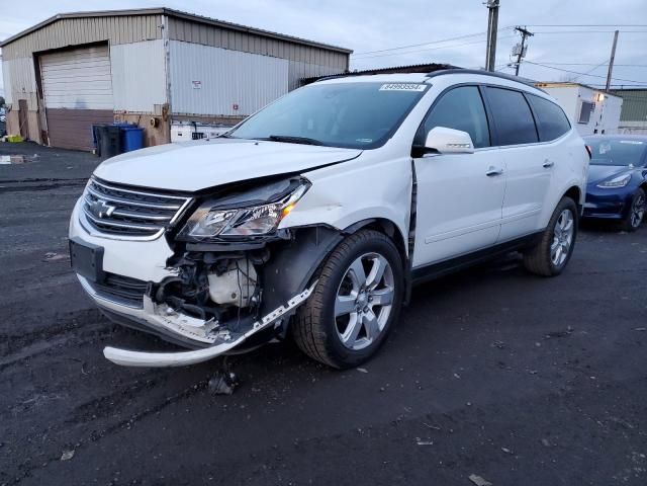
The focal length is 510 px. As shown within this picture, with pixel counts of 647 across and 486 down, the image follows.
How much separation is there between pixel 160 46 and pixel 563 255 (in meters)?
14.4

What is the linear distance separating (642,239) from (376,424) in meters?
6.79

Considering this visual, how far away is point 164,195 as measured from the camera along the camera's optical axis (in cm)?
260

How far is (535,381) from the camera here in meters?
3.22

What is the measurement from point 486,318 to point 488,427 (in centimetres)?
162

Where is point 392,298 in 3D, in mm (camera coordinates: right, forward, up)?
(457, 3379, -364)

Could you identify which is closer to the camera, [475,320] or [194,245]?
[194,245]

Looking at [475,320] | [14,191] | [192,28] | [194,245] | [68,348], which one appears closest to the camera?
[194,245]

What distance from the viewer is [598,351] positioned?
3.69m

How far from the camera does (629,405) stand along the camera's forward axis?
2975 mm

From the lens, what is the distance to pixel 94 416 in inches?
105

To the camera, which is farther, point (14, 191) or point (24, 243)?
point (14, 191)

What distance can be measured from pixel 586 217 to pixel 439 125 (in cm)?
572

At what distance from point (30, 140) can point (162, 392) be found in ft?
84.8

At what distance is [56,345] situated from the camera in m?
3.41

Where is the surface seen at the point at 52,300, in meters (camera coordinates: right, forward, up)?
(-2.21, 4.17, -0.47)

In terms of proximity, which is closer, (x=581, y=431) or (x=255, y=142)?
(x=581, y=431)

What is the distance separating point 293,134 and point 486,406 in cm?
223

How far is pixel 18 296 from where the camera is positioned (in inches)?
166

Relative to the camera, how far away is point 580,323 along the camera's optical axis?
420cm

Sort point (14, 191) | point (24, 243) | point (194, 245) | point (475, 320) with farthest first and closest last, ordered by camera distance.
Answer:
1. point (14, 191)
2. point (24, 243)
3. point (475, 320)
4. point (194, 245)

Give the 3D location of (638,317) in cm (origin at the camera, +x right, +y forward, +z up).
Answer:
(269, 436, -63)

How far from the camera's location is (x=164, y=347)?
11.0ft
